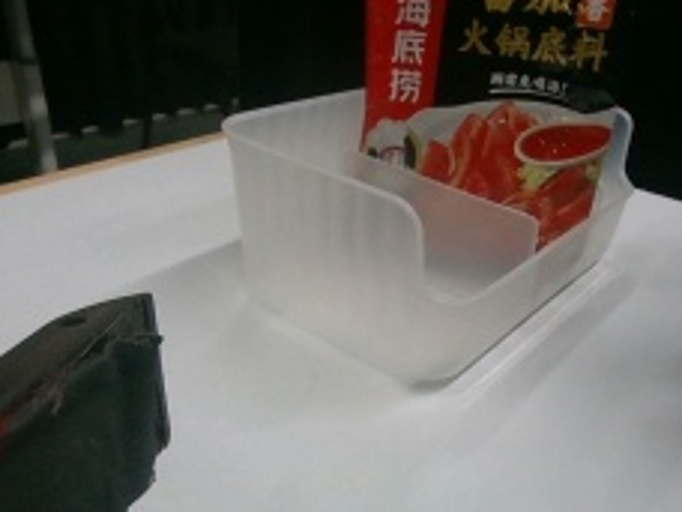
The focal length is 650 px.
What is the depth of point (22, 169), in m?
2.001
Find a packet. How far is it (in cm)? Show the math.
Location: (498, 16)
Endpoints: (367, 90), (615, 94)
Span in the image = √((615 - 367)² + (94 - 90)²) = 248 px
Real span ≈ 13.6 cm
Depth = focal length · real span / span in the image = 650 · 13.6 / 248 = 35.6 cm
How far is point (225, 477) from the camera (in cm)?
24.3
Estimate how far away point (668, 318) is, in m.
0.381
